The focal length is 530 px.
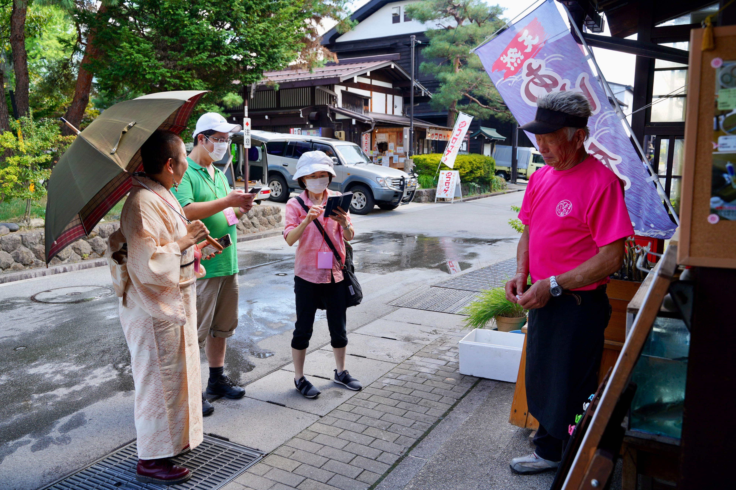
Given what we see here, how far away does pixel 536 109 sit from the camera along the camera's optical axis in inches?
111

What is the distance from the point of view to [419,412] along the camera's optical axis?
369 cm

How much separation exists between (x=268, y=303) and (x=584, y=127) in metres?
5.07

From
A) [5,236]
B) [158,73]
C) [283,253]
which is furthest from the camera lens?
[158,73]

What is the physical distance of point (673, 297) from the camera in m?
1.48

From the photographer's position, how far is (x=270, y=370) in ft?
15.0

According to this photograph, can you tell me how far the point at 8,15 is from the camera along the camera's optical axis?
14547 millimetres

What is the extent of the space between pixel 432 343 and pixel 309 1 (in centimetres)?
1478

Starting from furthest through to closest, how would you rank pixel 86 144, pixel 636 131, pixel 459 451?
pixel 636 131, pixel 459 451, pixel 86 144

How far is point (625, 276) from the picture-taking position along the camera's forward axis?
3.37 meters

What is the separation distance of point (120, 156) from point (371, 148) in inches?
922

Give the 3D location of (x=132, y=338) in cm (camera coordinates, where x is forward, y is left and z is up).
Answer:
(279, 124, -49)

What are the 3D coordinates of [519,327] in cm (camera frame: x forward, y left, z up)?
(470, -133, -73)

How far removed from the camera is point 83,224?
114 inches

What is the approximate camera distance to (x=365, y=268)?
8906 millimetres

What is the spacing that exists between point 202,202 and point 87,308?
13.2 ft

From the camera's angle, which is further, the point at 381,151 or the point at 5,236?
the point at 381,151

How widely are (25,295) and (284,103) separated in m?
17.6

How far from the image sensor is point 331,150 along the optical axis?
16938 mm

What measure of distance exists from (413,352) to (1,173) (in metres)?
8.40

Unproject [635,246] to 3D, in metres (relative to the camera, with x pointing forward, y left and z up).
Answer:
(3.55, -1.78, -0.01)

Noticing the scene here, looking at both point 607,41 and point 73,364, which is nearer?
point 607,41

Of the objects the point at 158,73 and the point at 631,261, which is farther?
the point at 158,73
